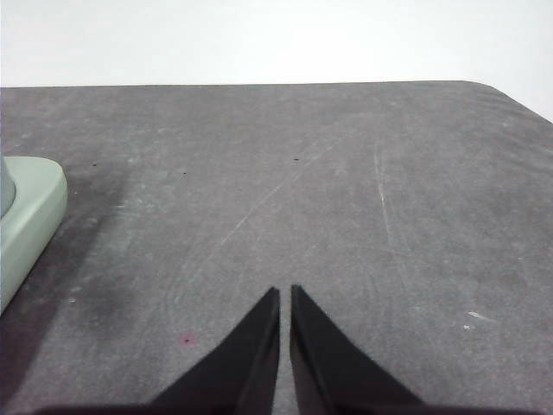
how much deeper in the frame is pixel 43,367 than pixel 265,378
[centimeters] 13.6
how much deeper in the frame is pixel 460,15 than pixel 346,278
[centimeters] 36.4
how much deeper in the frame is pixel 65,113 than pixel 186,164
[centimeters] 11.9
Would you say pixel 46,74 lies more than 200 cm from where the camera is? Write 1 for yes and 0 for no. 0
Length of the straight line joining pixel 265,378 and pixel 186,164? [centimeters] 37.1
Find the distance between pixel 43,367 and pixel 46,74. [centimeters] 58.9
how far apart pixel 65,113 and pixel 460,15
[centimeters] 64.2
